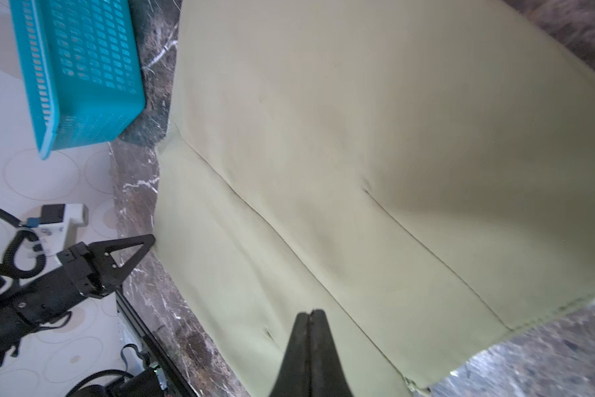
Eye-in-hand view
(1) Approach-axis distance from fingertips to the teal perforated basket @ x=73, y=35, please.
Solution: Approx. 27.1 centimetres.
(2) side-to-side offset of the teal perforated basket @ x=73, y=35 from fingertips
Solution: Roughly 29.1 centimetres to the left.
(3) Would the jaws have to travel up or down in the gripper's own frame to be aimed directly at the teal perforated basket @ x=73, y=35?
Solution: Shift up.
